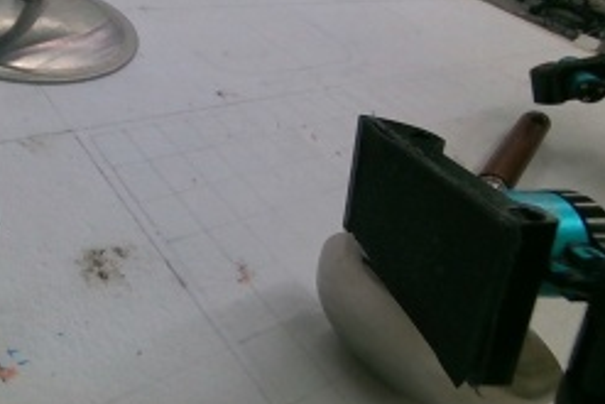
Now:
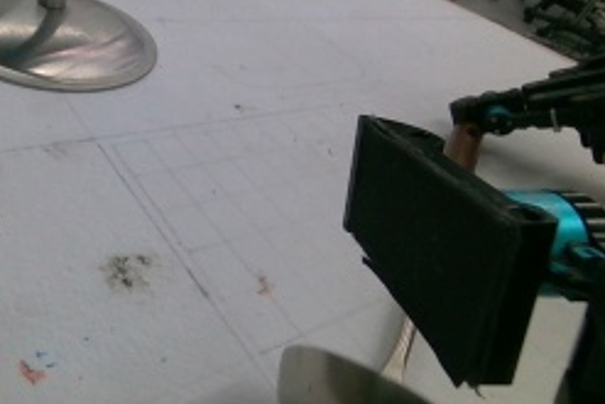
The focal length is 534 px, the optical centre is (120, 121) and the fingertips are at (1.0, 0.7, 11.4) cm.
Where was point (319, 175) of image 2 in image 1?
[302, 159]
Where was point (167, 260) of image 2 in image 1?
[145, 252]
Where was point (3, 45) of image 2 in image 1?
out of view
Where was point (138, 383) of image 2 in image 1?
[112, 377]
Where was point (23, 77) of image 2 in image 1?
[0, 70]
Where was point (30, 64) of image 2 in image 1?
[8, 58]
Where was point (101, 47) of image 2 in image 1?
[81, 38]
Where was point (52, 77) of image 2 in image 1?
[30, 69]
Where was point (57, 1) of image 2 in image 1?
out of view
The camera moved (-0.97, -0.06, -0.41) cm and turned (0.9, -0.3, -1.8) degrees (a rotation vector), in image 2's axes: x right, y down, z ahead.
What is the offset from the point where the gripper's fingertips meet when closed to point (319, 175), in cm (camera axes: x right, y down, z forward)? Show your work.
In image 1: (302, 159)
Lens distortion: small
Without the rotation = (302, 159) rotated by (-0.9, 0.3, 1.8) degrees = (304, 173)
Disparity in x = 304 − 319 = -15 px
Pixels from centre = 304 − 120 = 184 px
Depth = (focal length × move right − pixels from centre × move ahead) / disparity = (534 × (-0.97) − 184 × (-0.41)) / (-15) = (-517.98 − (-75.44)) / (-15) = -442.54 / (-15) = 29.5 cm
Right of the camera = (x − centre x) × depth / focal length = (319 − 120) × 29.5 / 534 = 11.0 cm
Down from the camera = (y − centre y) × depth / focal length = (175 − 121) × 29.5 / 534 = 3.0 cm
Offset = (right, down, depth) − fingertips = (11.0, 3.0, 29.5) − (1.0, 0.7, 11.4) = (10.0, 2.3, 18.1) cm
Would the fingertips close on that exact spot? no
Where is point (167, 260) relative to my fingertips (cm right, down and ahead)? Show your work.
In image 1: (145, 252)
Lens distortion: small
Without the rotation = (145, 252) rotated by (-0.9, 0.3, 1.8) degrees = (144, 262)
Disparity in x = 144 − 167 = -23 px
Pixels from centre = 144 − 120 = 24 px
Depth = (focal length × move right − pixels from centre × move ahead) / disparity = (534 × (-0.97) − 24 × (-0.41)) / (-23) = (-517.98 − (-9.84)) / (-23) = -508.14 / (-23) = 22.1 cm
Right of the camera = (x − centre x) × depth / focal length = (167 − 120) × 22.1 / 534 = 1.9 cm
Down from the camera = (y − centre y) × depth / focal length = (260 − 121) × 22.1 / 534 = 5.8 cm
Offset = (right, down, depth) − fingertips = (1.9, 5.8, 22.1) − (1.0, 0.7, 11.4) = (0.9, 5.1, 10.7) cm
Would the fingertips close on that exact spot? no
